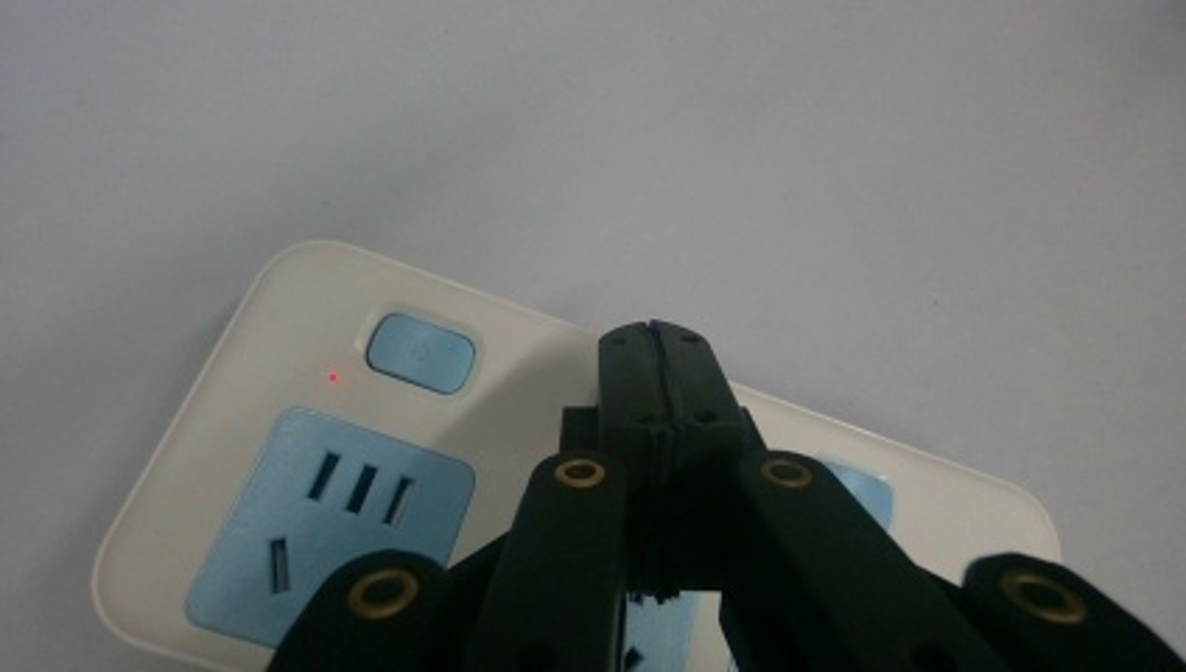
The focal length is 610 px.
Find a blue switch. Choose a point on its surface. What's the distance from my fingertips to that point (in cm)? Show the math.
Where the fingertips would meet: pixel (645, 376), depth ≈ 11.4 cm
Blue switch: pixel (420, 351), depth ≈ 10.9 cm
Ahead = object depth − fingertip depth = 10.9 − 11.4 = -0.5 cm
Right of the fingertips ≈ -4.1 cm
Down from the fingertips ≈ -0.5 cm
Straight-line distance = √(ahead² + right² + down²) = √((-0.5)² + (-4.1)² + (-0.5)²) = 4.2 cm
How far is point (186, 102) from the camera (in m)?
0.146
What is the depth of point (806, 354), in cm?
15.9
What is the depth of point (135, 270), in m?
0.131
